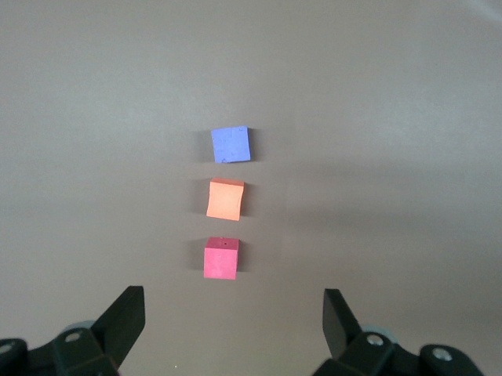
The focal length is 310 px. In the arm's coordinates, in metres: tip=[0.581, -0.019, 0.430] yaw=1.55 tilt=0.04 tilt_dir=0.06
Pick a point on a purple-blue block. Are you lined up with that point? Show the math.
Purple-blue block: pixel (231, 144)
Spot straight below the gripper: (247, 194)
Offset right in the image ≈ -0.025 m
Offset up in the image ≈ 0.096 m
Image right, in the arm's axes = (cos(yaw), sin(yaw)) = (cos(1.55), sin(1.55)) = (0.021, 1.000)
Image up, in the arm's axes = (-sin(yaw), cos(yaw)) = (-1.000, 0.021)
Move = offset right × image right + offset up × image up = -0.025 × (0.021, 1.000) + 0.096 × (-1.000, 0.021) = (-0.097, -0.023) m
New position = tip + move = (0.581, -0.019) + (-0.097, -0.023) = (0.484, -0.042) m
Distance to move = √((-0.097)² + (-0.023)²) = 0.100 m
Lined up (within 0.02 m)? 0.100 ≥ 0.02, so no
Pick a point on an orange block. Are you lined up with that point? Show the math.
Orange block: pixel (225, 200)
Spot straight below the gripper: (247, 194)
Offset right in the image ≈ -0.039 m
Offset up in the image ≈ -0.003 m
Image right, in the arm's axes = (cos(yaw), sin(yaw)) = (cos(1.55), sin(1.55)) = (0.021, 1.000)
Image up, in the arm's axes = (-sin(yaw), cos(yaw)) = (-1.000, 0.021)
Move = offset right × image right + offset up × image up = -0.039 × (0.021, 1.000) + (-0.003) × (-1.000, 0.021) = (0.002, -0.039) m
New position = tip + move = (0.581, -0.019) + (0.002, -0.039) = (0.583, -0.058) m
Distance to move = √(0.002² + (-0.039)²) = 0.039 m
Lined up (within 0.02 m)? 0.039 ≥ 0.02, so no
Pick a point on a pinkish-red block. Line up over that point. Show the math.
Pinkish-red block: pixel (221, 259)
Spot straight below the gripper: (247, 194)
Offset right in the image ≈ -0.049 m
Offset up in the image ≈ -0.113 m
Image right, in the arm's axes = (cos(yaw), sin(yaw)) = (cos(1.55), sin(1.55)) = (0.021, 1.000)
Image up, in the arm's axes = (-sin(yaw), cos(yaw)) = (-1.000, 0.021)
Move = offset right × image right + offset up × image up = -0.049 × (0.021, 1.000) + (-0.113) × (-1.000, 0.021) = (0.112, -0.051) m
New position = tip + move = (0.581, -0.019) + (0.112, -0.051) = (0.693, -0.070) m
Distance to move = √(0.112² + (-0.051)²) = 0.123 m
Lined up to begin with (within 0.02 m)? 0.123 ≥ 0.02, so no
